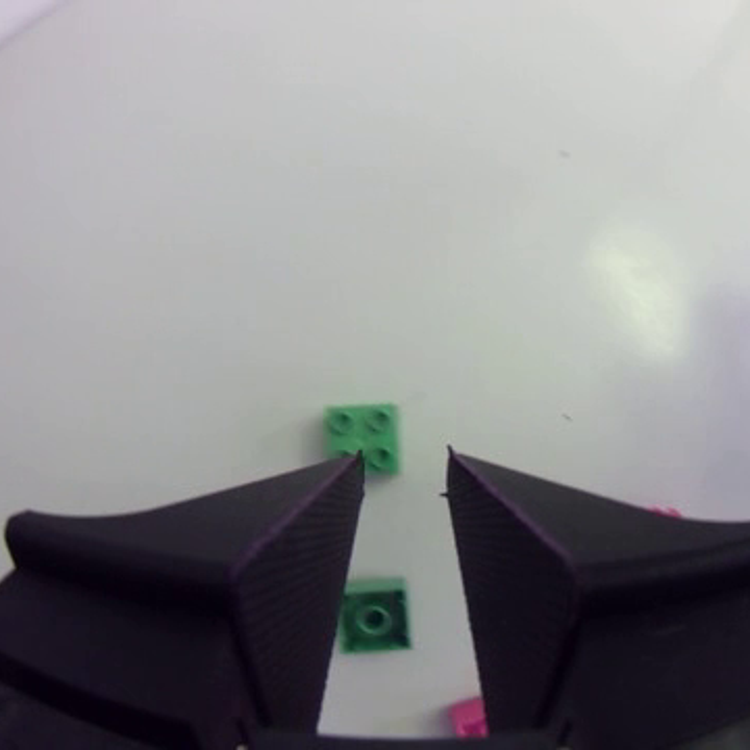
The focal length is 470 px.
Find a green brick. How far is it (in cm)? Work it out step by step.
Pixel: (361, 426)
Opposite edges: (326, 439), (396, 439)
Size in pixels = 396 − 326 = 70 px
Actual size ≈ 3.1 cm
Depth = focal length × actual size / size in pixels = 470 × 3.1 / 70 = 20.8 cm
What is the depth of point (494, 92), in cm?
27.6
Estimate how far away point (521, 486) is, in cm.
8.4
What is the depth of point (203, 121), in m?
0.266
